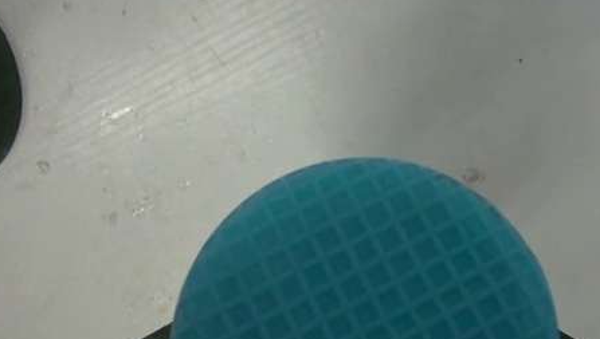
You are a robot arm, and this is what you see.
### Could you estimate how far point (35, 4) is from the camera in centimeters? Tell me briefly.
Maybe 26.1 cm.

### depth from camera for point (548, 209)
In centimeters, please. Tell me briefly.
26.5 cm or so.

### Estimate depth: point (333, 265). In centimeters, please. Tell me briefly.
Roughly 7.6 cm.

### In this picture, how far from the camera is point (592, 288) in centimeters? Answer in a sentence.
It's about 27.5 cm away.

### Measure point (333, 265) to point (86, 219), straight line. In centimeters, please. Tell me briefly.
About 23.8 cm apart.

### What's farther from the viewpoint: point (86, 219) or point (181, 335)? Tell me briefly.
Farther: point (86, 219)

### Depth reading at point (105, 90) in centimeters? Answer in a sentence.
I'd estimate 26.9 cm.

